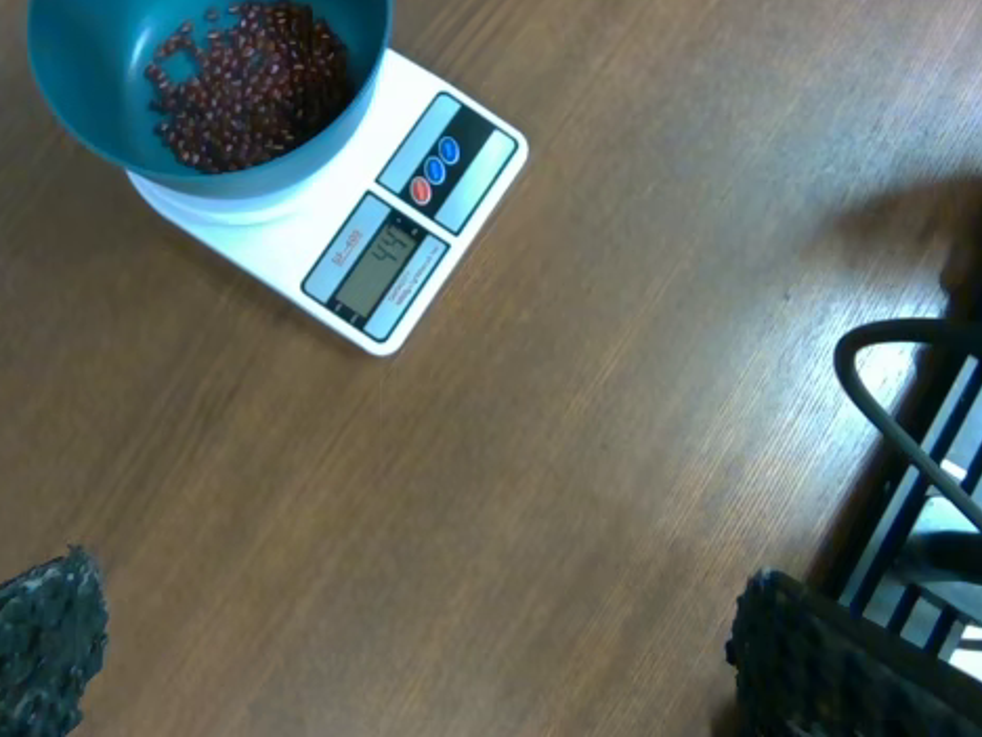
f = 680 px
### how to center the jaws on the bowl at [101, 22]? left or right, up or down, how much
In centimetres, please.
17.0 centimeters to the left, then 7.6 centimeters up

